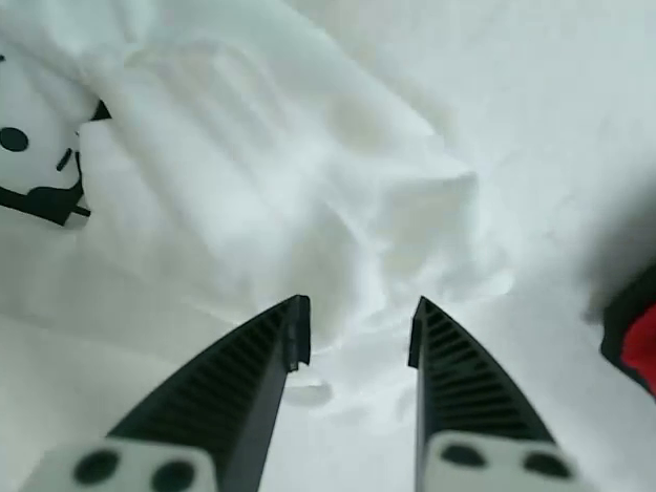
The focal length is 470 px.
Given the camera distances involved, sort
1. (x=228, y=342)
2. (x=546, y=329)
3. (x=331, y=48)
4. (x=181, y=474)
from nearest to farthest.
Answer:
(x=181, y=474)
(x=228, y=342)
(x=331, y=48)
(x=546, y=329)

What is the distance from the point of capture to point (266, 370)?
4.10 inches

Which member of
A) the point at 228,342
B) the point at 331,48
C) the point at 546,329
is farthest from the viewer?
the point at 546,329

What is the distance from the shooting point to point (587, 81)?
16.7 cm

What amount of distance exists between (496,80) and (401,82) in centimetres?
3.4

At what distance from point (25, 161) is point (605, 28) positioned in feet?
0.70

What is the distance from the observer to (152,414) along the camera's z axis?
87 millimetres

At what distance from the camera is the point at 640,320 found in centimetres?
17.0

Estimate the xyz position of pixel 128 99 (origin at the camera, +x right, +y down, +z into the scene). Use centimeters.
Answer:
(-6.9, -5.1, 16.6)

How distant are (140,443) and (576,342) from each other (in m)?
0.18

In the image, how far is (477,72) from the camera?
0.546 feet

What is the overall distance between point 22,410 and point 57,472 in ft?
0.58

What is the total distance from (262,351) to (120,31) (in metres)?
0.13

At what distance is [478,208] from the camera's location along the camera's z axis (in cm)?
17.8

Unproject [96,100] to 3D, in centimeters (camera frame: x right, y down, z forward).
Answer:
(-8.2, -5.2, 17.0)

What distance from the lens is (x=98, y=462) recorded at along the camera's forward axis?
7.2 cm

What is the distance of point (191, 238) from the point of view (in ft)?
0.59

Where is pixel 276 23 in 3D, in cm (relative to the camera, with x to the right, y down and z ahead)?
(-1.8, -7.6, 16.3)

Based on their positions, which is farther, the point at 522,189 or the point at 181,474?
the point at 522,189

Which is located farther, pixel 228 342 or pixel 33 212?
pixel 33 212

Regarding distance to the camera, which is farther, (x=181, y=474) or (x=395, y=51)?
(x=395, y=51)

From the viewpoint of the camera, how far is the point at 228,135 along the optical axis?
0.562 ft
